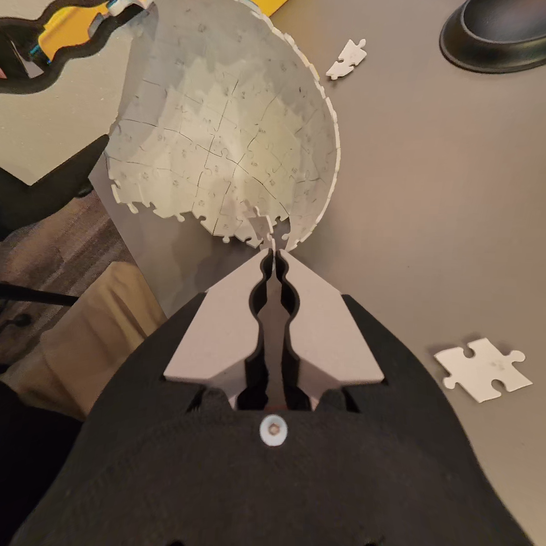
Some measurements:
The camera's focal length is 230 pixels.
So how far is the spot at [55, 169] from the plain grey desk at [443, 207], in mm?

Best guess: 217 millimetres.

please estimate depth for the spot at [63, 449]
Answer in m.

About 0.166 metres from the camera.

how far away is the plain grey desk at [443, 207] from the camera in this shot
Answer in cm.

Its depth is about 15.3 centimetres.

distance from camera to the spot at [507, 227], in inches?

The camera is 5.4 inches from the spot at [507, 227].

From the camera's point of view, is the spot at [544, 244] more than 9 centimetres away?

Yep

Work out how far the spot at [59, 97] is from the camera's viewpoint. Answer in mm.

About 90 millimetres from the camera.

